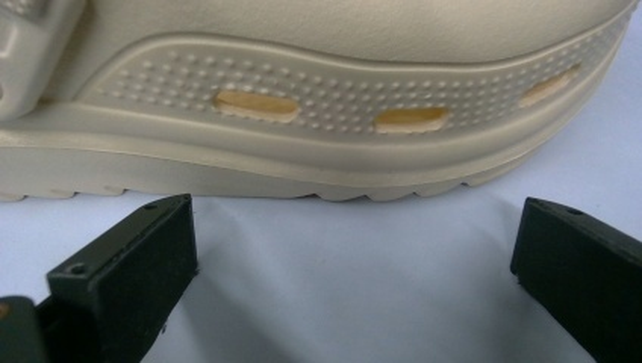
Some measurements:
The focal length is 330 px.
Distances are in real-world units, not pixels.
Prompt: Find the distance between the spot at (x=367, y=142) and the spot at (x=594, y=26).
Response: 0.056 metres

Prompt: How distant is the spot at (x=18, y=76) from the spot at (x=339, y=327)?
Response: 0.094 metres

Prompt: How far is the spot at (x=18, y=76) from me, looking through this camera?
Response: 0.063 metres

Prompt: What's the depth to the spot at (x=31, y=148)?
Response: 0.082 metres

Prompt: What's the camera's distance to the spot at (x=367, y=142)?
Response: 0.084 metres

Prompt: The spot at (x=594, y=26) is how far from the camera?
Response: 0.072 metres

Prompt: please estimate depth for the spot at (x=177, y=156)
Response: 0.087 metres

